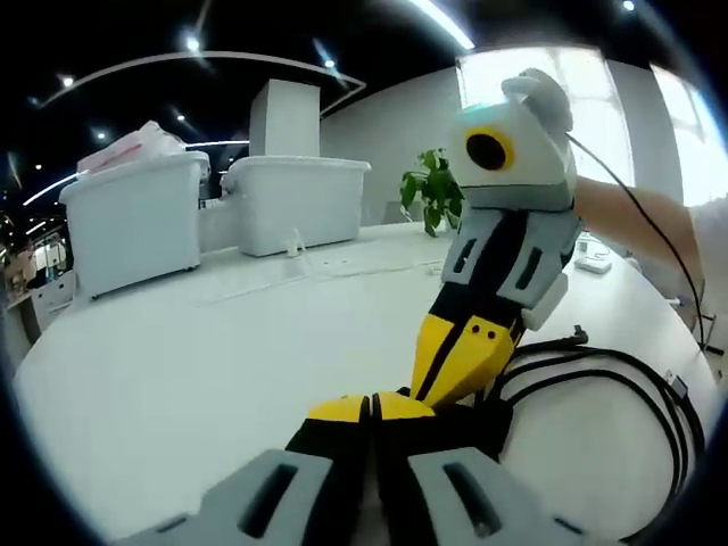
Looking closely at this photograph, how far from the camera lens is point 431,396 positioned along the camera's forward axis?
0.104m

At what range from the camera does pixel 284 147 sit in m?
2.361

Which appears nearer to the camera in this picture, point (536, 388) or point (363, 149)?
point (536, 388)

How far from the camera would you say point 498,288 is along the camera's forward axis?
4.64 inches

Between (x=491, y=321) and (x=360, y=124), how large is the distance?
148.89 inches

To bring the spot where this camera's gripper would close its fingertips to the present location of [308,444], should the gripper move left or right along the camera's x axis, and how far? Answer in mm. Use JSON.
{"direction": "left", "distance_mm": 17}

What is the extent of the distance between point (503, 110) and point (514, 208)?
0.060 m

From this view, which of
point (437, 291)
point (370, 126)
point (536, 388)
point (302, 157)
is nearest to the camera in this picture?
point (536, 388)

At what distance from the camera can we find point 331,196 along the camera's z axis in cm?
62.3

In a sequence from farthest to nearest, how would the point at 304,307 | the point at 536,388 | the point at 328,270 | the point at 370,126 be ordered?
the point at 370,126 > the point at 328,270 > the point at 304,307 > the point at 536,388

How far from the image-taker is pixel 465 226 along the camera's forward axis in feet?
0.496

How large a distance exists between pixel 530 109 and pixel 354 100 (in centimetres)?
404.4

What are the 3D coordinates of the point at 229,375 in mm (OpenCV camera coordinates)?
(-102, 70, 138)

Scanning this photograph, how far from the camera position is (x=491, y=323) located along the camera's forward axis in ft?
0.331

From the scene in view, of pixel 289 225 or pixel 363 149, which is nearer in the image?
pixel 289 225

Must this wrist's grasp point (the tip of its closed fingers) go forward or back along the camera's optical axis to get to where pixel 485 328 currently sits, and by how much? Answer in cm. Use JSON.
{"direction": "back", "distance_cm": 2.2}

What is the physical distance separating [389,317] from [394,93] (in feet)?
11.157

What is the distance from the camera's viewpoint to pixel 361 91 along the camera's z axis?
2843 millimetres

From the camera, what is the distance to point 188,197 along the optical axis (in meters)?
0.398

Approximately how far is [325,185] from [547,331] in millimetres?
590

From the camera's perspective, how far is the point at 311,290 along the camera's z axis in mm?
305

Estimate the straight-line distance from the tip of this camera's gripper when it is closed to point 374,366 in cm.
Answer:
3.4

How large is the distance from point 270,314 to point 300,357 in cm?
9.2

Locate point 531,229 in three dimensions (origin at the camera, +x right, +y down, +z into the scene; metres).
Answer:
(0.087, -0.026, 0.108)

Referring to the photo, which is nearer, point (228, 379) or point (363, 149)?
point (228, 379)

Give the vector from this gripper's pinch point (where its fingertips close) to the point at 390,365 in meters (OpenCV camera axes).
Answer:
(0.015, 0.010, 0.032)

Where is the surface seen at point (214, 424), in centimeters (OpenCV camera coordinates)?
(-9.0, 8.4, 9.5)
